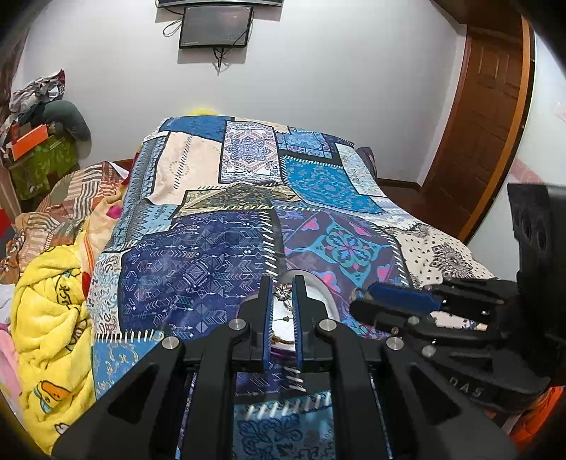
[request] What's the distance to point (307,172) from the camera position?
Options: 0.362m | 0.627m
[reply] 0.627m
[request] What's the distance to point (220,68) from the camera position?
Options: 1.973m | 7.531m | 3.855m | 1.010m
[reply] 1.010m
[request] What's the distance to point (399,166) from the camera position?
Options: 2.968m | 4.785m | 1.841m
[reply] 1.841m
[request] What's the distance to point (432,157) from the camera position?
Options: 1.736m | 3.201m
[reply] 1.736m
